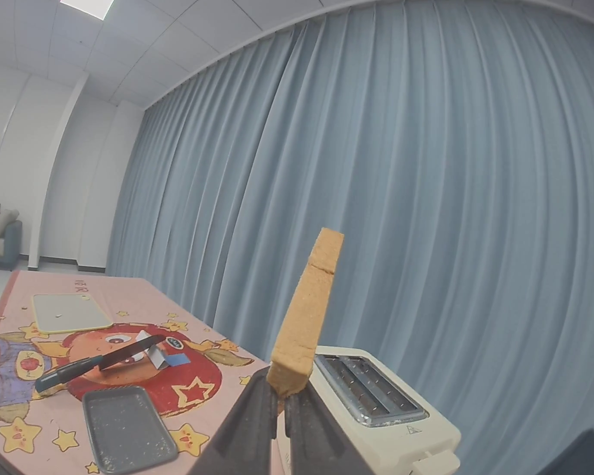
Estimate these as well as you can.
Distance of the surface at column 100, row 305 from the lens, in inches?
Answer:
20.4 in.
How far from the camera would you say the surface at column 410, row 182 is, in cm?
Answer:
88.9 cm.
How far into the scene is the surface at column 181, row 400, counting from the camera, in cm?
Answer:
29.4 cm.
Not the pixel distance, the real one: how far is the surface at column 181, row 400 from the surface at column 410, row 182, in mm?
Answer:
1035 mm.
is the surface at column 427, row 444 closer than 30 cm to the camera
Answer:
Yes.
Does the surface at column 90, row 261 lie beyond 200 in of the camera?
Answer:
No.
